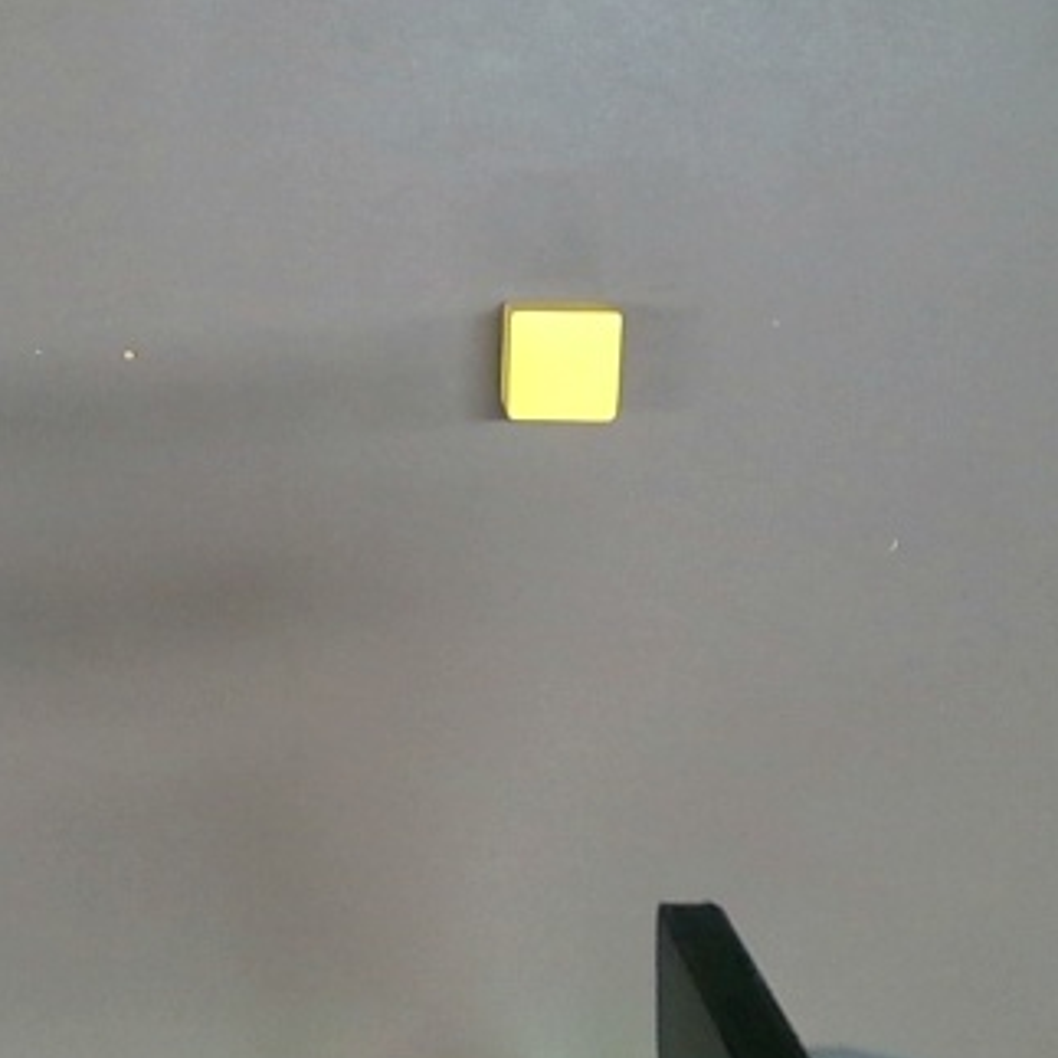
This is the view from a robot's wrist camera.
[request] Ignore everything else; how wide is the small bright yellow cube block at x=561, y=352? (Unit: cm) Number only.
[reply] 5.2
